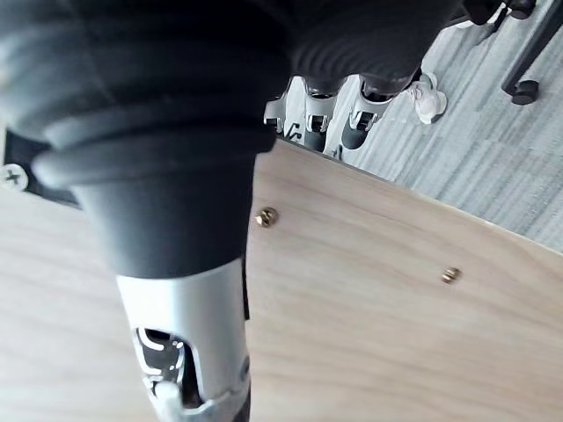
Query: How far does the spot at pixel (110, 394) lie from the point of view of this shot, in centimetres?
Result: 17.1
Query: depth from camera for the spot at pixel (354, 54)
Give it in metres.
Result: 0.071
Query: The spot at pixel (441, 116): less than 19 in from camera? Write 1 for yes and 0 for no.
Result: 0
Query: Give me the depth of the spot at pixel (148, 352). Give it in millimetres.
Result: 62
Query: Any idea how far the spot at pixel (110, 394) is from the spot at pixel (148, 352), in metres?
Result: 0.158
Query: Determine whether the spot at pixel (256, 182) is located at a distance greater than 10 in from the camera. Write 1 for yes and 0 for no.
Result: 0
